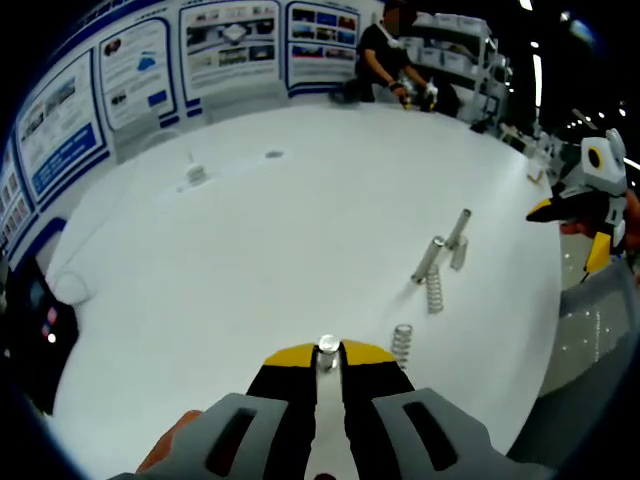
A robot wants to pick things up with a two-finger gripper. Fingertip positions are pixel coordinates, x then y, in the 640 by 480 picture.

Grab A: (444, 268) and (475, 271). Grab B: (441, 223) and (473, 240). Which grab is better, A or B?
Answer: B

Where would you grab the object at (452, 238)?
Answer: [[446, 225], [469, 236]]

